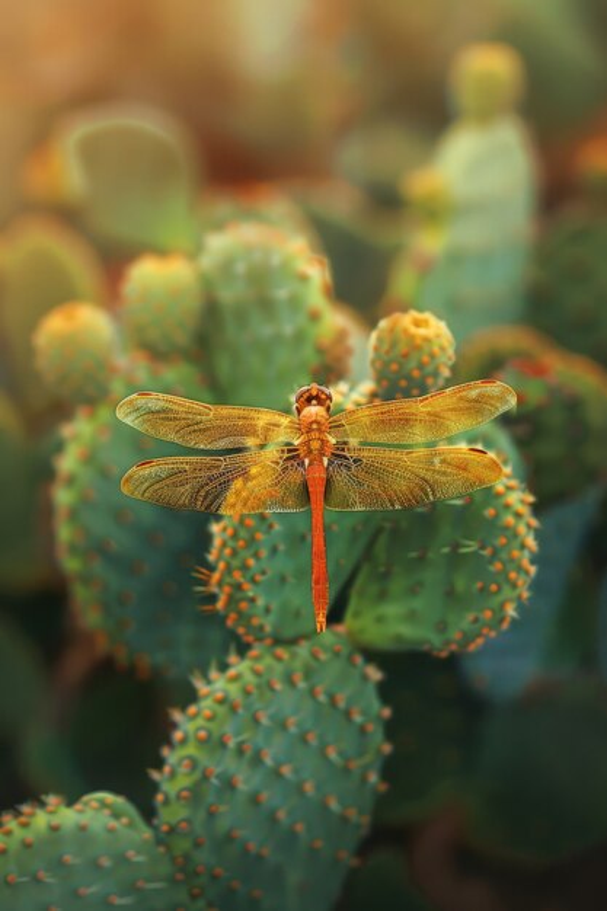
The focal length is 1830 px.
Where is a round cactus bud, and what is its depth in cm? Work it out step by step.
Pixel: (162, 304)
Edges: (156, 256), (169, 355)
Apparent size = √((169 - 156)² + (355 - 256)²) = 100 px
Real size ≈ 2.6 cm
Depth = focal length · real size / apparent size = 1830 · 2.6 / 100 = 47.6 cm
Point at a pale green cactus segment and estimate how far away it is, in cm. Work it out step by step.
Pixel: (133, 536)
Edges: (115, 379), (159, 673)
Apparent size = √((159 - 115)² + (673 - 379)²) = 297 px
Real size ≈ 7.8 cm
Depth = focal length · real size / apparent size = 1830 · 7.8 / 297 = 48.1 cm
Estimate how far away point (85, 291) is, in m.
0.581
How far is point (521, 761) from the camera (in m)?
0.512
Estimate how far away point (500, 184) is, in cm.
62.2
